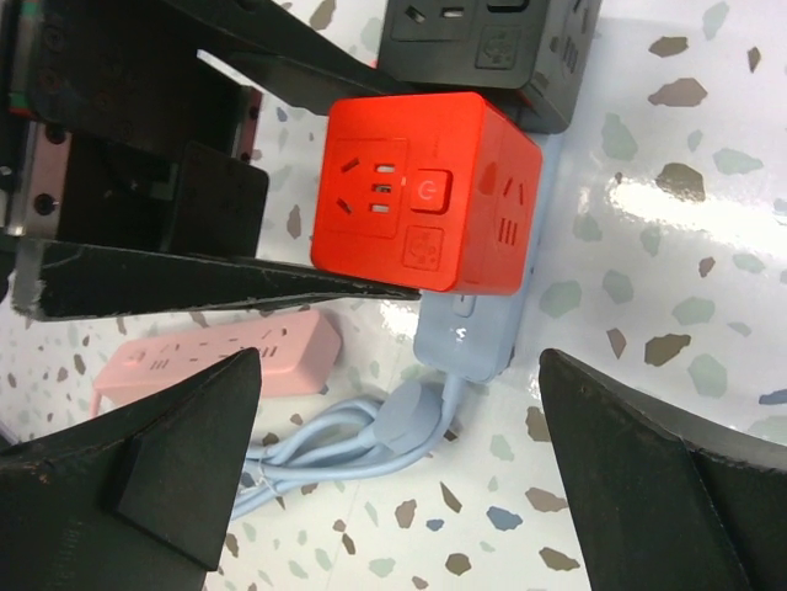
The red cube socket at 431,181 measures 0.077 m across.
The segment joining the red cube socket at 431,181 and the black cube socket at 518,52 has a length of 0.049 m.
